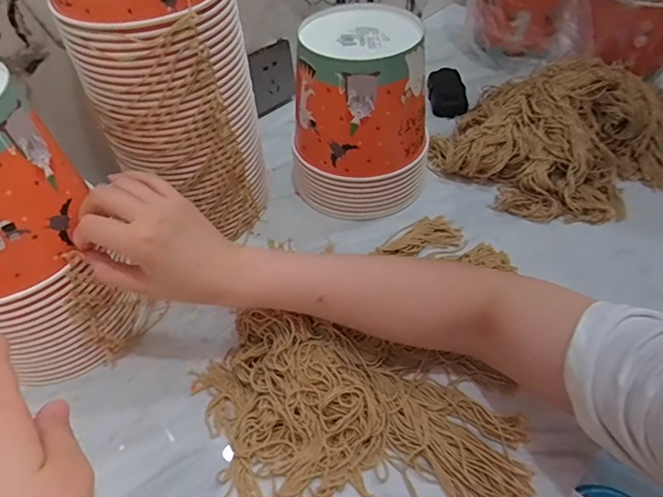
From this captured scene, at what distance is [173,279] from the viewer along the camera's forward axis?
1.308 feet

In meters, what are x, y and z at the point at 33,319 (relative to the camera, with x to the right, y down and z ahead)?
(-0.250, 0.060, 0.417)

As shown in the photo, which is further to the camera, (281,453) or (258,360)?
(258,360)

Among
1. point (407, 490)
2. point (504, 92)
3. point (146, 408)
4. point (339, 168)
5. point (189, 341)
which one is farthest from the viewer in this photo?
point (504, 92)

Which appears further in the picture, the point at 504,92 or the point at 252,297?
the point at 504,92

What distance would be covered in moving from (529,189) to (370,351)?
284 mm

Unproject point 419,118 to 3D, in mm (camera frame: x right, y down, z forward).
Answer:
(97, -144, 561)

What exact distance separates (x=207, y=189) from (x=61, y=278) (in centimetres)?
18.0

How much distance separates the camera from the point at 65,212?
0.40m

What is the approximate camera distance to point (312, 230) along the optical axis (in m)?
0.60

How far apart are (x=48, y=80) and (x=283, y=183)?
0.29 meters

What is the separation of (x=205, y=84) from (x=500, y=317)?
327 millimetres

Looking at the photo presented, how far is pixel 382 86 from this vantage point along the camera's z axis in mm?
502

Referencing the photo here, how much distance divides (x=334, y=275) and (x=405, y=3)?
698 millimetres

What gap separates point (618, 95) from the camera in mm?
624

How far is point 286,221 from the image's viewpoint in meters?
0.62

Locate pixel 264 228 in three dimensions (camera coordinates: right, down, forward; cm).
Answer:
(-8.1, -2.4, 61.1)

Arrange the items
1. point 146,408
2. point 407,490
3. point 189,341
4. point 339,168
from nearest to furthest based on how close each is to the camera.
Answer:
point 407,490 → point 146,408 → point 189,341 → point 339,168

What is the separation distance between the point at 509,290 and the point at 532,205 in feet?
0.78

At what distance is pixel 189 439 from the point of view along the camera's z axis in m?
0.44

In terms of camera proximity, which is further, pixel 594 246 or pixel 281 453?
pixel 594 246

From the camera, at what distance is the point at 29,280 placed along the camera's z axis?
396 mm

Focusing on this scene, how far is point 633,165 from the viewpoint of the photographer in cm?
63.8
